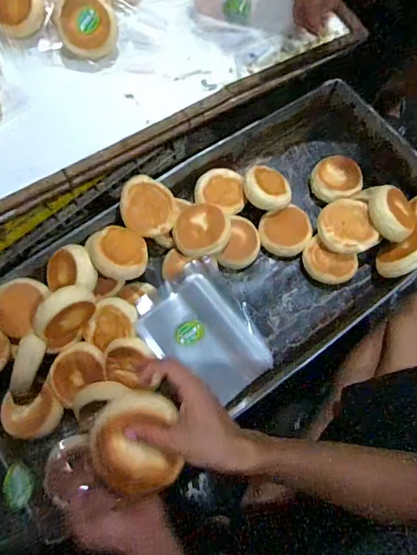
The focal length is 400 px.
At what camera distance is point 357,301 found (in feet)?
2.304

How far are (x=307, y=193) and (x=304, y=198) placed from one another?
0.012 metres

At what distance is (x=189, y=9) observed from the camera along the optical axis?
2.351 ft

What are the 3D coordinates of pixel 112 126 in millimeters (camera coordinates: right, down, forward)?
(-157, -247, 654)

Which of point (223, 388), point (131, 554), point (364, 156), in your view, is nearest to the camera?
point (131, 554)

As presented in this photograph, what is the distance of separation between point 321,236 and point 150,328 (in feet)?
1.075

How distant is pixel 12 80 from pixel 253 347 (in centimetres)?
59.2

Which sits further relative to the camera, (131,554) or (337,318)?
(337,318)

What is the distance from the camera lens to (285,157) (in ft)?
2.605

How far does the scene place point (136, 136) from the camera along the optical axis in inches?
24.75

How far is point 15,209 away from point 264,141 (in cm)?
46.5

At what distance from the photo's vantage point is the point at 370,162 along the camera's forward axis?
782 millimetres

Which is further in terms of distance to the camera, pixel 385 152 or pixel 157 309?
pixel 385 152

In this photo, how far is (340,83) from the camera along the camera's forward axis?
0.753 metres

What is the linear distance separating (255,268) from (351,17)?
1.598 ft

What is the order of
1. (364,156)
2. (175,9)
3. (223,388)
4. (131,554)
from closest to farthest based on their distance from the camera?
(131,554)
(223,388)
(175,9)
(364,156)

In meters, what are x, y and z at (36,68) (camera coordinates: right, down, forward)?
(-0.290, -0.351, 0.671)

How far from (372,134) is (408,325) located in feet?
1.249

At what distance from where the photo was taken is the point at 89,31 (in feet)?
2.105

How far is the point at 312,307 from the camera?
69.1cm

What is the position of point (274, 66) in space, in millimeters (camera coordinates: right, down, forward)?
(113, -363, 688)

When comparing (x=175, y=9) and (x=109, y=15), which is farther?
(x=175, y=9)

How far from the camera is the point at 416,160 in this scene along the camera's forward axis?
715 mm
